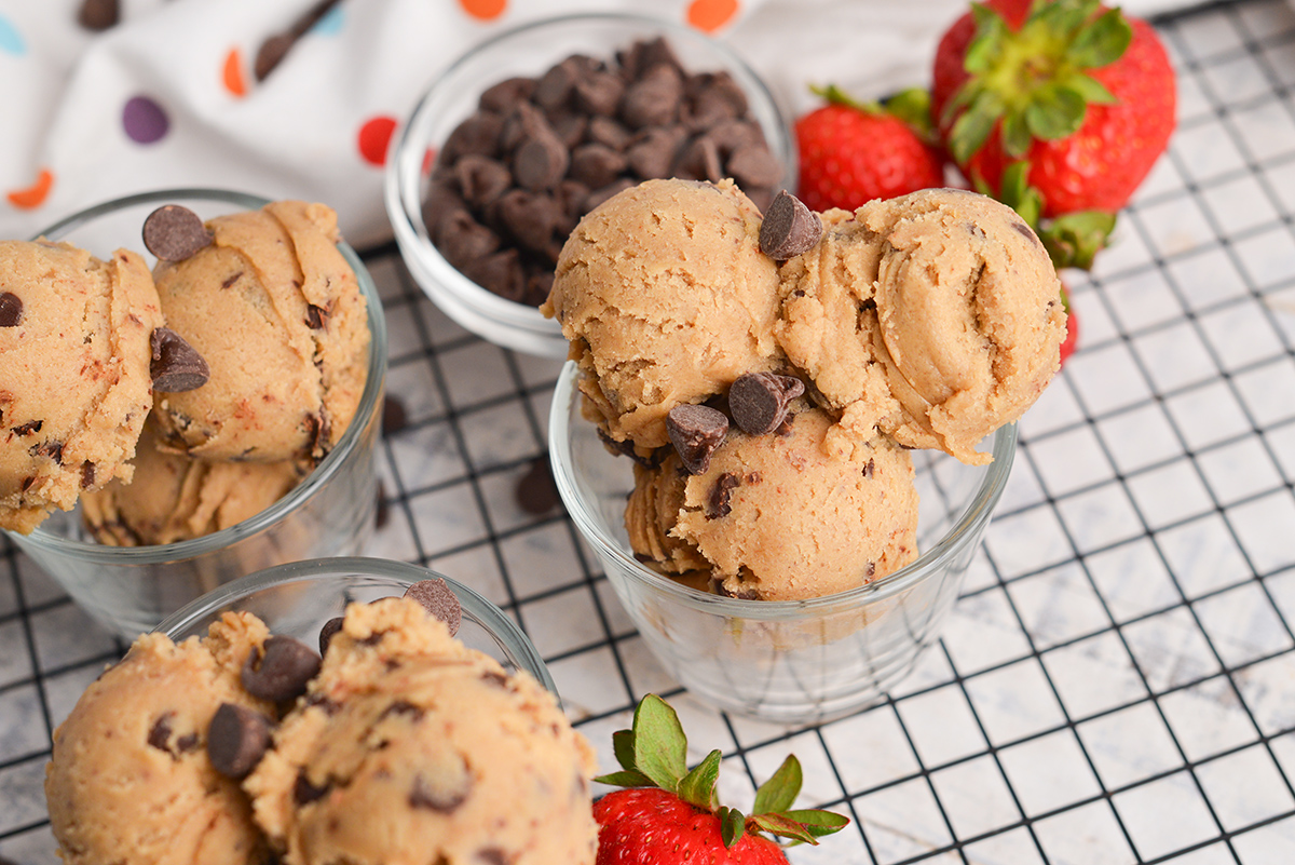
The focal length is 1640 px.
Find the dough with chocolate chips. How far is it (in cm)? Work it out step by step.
Pixel: (781, 513)
Opposite edges: (626, 524), (915, 502)
Span in pixels = sqrt((915 - 626)^2 + (524 - 502)^2) = 290 px
Actual span ≈ 5.2 cm
Distance from the camera = focal length * actual span / span in pixels = 1640 * 5.2 / 290 = 29.4 cm
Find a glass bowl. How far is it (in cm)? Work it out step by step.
Pixel: (782, 633)
Opposite edges: (581, 532), (945, 613)
Span in pixels = sqrt((945 - 581)^2 + (613 - 532)^2) = 373 px
Actual span ≈ 7.5 cm
Distance from the camera = focal length * actual span / span in pixels = 1640 * 7.5 / 373 = 33.0 cm
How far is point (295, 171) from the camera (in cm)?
42.1
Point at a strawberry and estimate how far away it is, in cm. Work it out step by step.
Pixel: (866, 150)
Opposite edges: (801, 162), (926, 140)
Span in pixels = sqrt((926 - 801)^2 + (162 - 140)^2) = 127 px
Actual span ≈ 3.1 cm
Distance from the camera = focal length * actual span / span in pixels = 1640 * 3.1 / 127 = 40.0 cm
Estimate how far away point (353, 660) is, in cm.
26.4
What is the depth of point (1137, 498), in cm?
38.2
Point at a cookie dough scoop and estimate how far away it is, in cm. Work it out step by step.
Pixel: (927, 319)
Opposite edges: (785, 313), (1064, 324)
Span in pixels = sqrt((1064 - 785)^2 + (324 - 313)^2) = 279 px
Actual span ≈ 4.9 cm
Distance from the camera = focal length * actual span / span in pixels = 1640 * 4.9 / 279 = 28.8 cm
